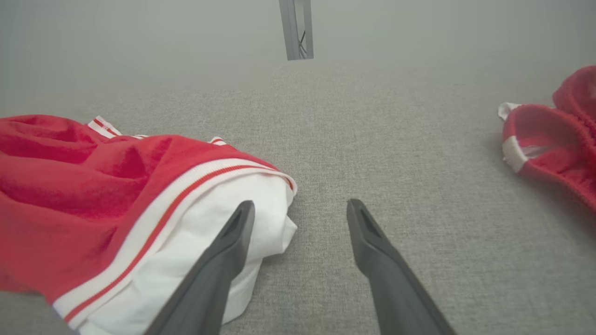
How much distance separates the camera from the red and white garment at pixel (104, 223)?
4.8 in
